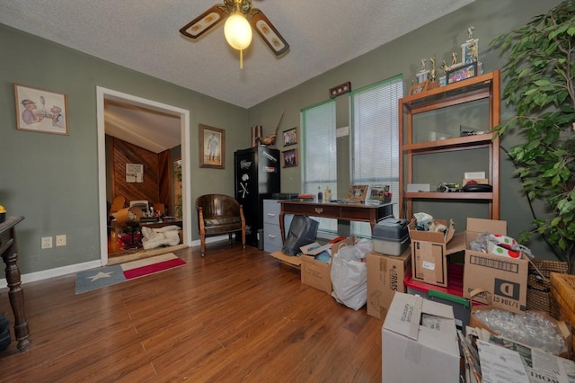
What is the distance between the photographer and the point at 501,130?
1327 mm

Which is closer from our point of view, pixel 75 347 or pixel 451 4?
pixel 75 347

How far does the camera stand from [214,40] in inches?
87.7

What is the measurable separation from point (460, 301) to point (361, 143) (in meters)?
1.92

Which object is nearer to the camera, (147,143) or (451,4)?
(451,4)

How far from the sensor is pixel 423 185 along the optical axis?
1.90 meters

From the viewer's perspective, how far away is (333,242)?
7.81 ft

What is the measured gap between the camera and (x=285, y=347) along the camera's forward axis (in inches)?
47.4

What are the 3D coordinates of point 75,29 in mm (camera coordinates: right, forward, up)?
(-2221, 2070, 1695)

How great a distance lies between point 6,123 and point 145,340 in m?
2.65

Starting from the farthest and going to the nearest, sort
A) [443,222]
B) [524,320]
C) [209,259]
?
[209,259]
[443,222]
[524,320]

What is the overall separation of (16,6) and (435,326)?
13.1 ft

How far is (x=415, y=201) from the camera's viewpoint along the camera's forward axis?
6.98 feet

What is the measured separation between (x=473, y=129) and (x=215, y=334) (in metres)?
2.67

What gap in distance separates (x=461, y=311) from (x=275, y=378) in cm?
119

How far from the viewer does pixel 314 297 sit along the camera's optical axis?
1748 mm

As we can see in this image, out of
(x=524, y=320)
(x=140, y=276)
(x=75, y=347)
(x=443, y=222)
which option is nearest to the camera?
(x=524, y=320)

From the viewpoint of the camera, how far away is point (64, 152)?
230 centimetres

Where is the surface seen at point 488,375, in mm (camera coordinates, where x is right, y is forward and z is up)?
(682, 672, -624)

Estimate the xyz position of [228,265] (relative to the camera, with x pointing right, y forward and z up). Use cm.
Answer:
(-74, 250, -93)

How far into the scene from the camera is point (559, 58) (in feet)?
3.85

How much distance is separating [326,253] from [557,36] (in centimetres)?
226

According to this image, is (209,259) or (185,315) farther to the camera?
(209,259)
